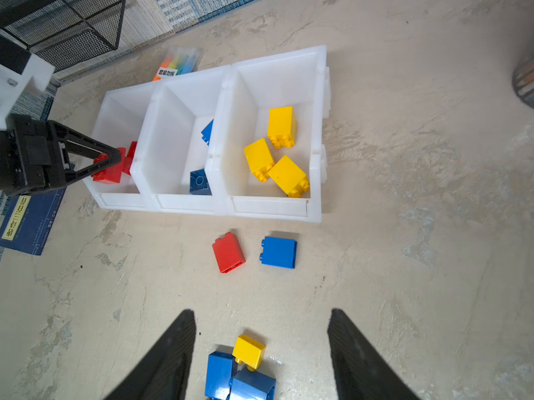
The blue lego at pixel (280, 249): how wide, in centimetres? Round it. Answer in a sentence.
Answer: The span of the blue lego at pixel (280, 249) from edge to edge is 4 centimetres.
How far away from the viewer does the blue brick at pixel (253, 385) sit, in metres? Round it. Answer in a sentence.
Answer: Relative to the camera, the blue brick at pixel (253, 385) sits at a depth of 0.23 metres.
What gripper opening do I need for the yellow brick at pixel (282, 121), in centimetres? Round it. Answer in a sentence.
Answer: The physical width of the yellow brick at pixel (282, 121) comes out to 4 centimetres.
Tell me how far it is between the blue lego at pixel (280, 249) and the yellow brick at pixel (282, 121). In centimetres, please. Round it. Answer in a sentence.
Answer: distance from the blue lego at pixel (280, 249) to the yellow brick at pixel (282, 121) is roughly 15 centimetres
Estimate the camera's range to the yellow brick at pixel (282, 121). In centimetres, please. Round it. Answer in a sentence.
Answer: The camera is separated from the yellow brick at pixel (282, 121) by 30 centimetres.
